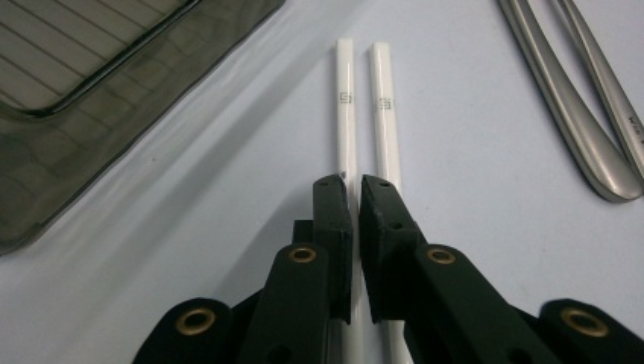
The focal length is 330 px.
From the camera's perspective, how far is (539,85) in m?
0.15

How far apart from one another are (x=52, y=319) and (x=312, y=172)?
0.301 ft

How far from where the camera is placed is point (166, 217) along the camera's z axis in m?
0.11

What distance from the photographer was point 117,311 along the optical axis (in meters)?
0.10

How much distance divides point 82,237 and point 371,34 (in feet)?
0.46

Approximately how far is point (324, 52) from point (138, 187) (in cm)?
9.3

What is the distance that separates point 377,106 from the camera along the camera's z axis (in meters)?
0.13

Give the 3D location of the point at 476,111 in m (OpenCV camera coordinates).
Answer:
(0.065, -0.030, 0.140)

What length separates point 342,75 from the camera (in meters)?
0.14

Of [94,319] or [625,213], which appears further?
[625,213]

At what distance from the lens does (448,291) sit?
0.192 feet

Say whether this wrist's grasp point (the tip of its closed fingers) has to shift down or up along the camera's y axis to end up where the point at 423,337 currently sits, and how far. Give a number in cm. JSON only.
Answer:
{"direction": "down", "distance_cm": 2.4}

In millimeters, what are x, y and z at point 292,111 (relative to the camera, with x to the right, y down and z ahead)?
(-12, -28, 132)

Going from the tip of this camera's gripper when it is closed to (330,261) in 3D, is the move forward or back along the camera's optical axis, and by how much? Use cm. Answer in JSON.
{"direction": "back", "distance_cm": 3.7}

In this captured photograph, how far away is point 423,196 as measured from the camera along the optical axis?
4.81 inches

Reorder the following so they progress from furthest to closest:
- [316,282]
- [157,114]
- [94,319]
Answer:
[157,114] > [94,319] > [316,282]

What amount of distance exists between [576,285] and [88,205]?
169 millimetres

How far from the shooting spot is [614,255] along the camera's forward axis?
0.12 m

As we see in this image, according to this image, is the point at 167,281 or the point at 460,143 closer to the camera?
the point at 167,281

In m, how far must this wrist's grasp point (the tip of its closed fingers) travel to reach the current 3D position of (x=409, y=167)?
0.03

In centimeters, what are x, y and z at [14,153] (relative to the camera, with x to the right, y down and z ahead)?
(-7.5, -0.7, 8.0)

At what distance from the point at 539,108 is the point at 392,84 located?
6.6 cm

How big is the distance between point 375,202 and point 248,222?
0.05 m

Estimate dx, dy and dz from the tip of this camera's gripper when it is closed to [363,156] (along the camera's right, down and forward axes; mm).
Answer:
(6, -17, 11)

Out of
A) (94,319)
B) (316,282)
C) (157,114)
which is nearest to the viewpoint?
(316,282)

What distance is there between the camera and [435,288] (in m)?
0.06

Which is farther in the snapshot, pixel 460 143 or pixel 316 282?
pixel 460 143
